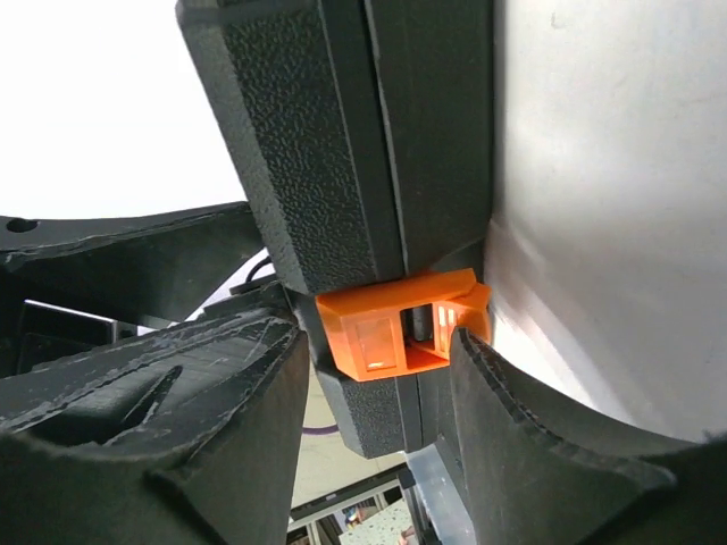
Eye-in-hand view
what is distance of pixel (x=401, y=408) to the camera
19 centimeters.

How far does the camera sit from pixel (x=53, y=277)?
Depth: 17 centimeters.

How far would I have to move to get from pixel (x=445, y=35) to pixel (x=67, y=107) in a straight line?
Roughly 62 centimeters.

